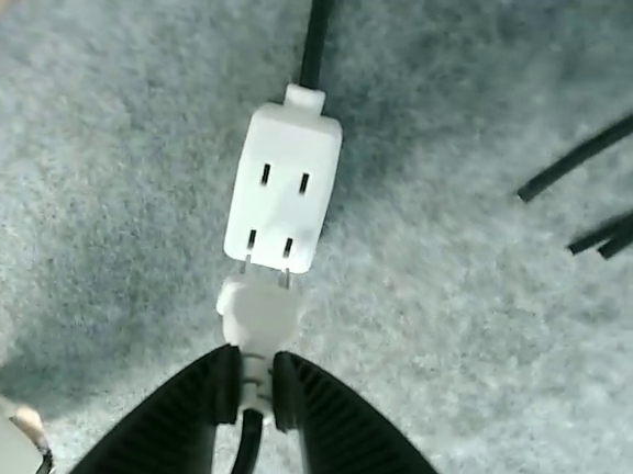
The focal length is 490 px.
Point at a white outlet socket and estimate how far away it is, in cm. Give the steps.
Pixel: (281, 198)
Endpoints: (263, 266), (307, 89)
Apparent size = √((307 − 263)² + (266 − 89)²) = 182 px
Physical size ≈ 5.5 cm
Depth = focal length × physical size / apparent size = 490 × 5.5 / 182 = 14.8 cm
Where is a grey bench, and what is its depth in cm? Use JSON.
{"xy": [63, 165], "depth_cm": 17.0}
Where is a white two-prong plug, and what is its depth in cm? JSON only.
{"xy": [257, 313], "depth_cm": 13.1}
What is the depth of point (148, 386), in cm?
21.3
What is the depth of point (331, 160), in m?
0.145
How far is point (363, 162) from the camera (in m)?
0.162
